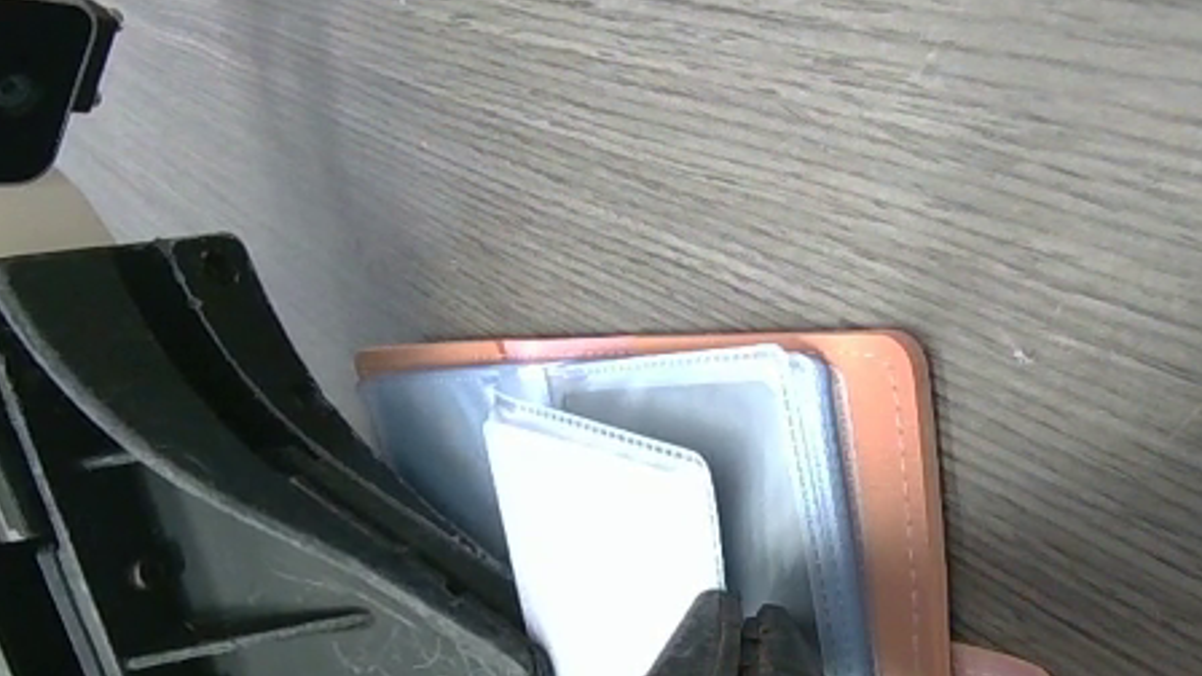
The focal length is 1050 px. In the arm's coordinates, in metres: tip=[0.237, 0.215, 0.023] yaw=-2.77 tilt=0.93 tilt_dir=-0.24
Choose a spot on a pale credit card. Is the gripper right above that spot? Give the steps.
Pale credit card: at (602, 561)
Where the gripper would land: (805, 590)
Offset right in the image ≈ -0.035 m
Offset up in the image ≈ -0.004 m
Image right, in the arm's axes = (cos(yaw), sin(yaw)) = (cos(-2.77), sin(-2.77)) = (-0.932, -0.363)
Image up, in the arm's axes = (-sin(yaw), cos(yaw)) = (0.363, -0.932)
Move = offset right × image right + offset up × image up = -0.035 × (-0.932, -0.363) + (-0.004) × (0.363, -0.932) = (0.031, 0.016) m
Target = tip + move = (0.237, 0.215) + (0.031, 0.016) = (0.268, 0.231) m
Distance to move = √(0.031² + 0.016²) = 0.035 m
Lined up (within 0.02 m)? 0.035 ≥ 0.02, so no
